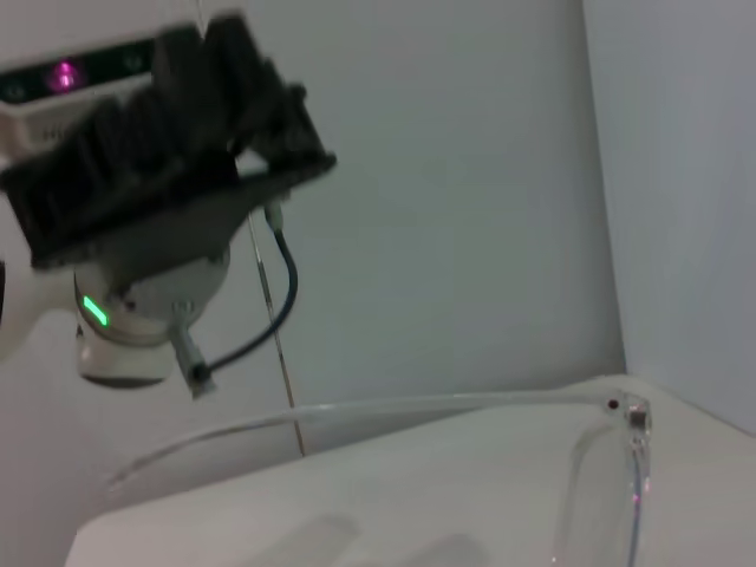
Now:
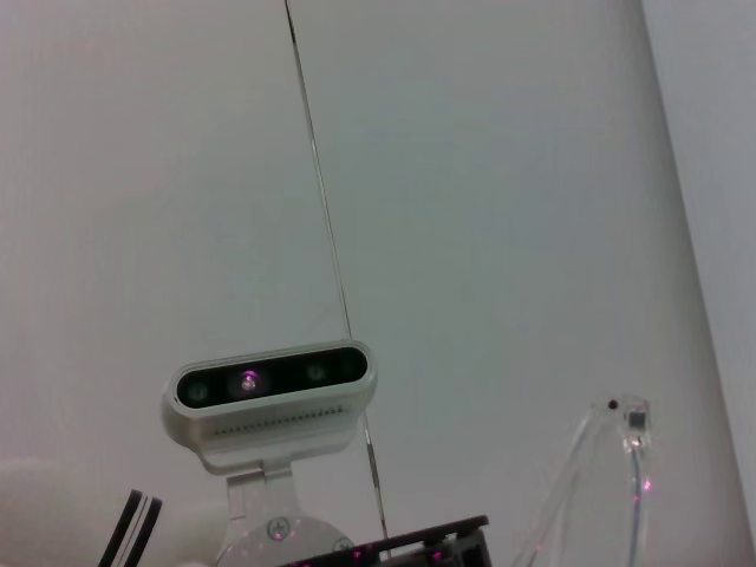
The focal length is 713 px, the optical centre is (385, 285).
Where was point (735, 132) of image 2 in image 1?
out of view
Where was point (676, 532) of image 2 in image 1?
[551, 335]
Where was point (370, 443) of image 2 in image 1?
[261, 262]
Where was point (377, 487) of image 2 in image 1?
[269, 302]
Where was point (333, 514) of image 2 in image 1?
[224, 333]
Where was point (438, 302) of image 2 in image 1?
[324, 117]
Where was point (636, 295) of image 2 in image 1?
[525, 109]
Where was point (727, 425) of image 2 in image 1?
[603, 236]
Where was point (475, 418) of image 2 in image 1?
[364, 236]
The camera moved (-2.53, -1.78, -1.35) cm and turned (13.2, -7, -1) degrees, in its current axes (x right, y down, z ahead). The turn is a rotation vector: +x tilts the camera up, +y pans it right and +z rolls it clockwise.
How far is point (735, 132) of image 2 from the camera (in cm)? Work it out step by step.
Match in image 1: out of view, so can't triangulate
Estimated depth ≈ 65.1 cm
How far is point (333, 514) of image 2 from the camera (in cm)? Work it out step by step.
Match in image 1: (224, 333)
Lens distortion: small
With the camera's turn undone = (224, 333) rotated by (-13.2, 7, 1) degrees = (307, 499)
Parallax in x = 307 − 333 = -26 px
Pixels from centre = 307 − 385 = -78 px
Depth = (focal length × move right − pixels from centre × move ahead) / parallax = (713 × (-2.53) − (-78) × (-1.35)) / (-26) = (-1803.89 − 105.3) / (-26) = -1909.19 / (-26) = 73.4 cm
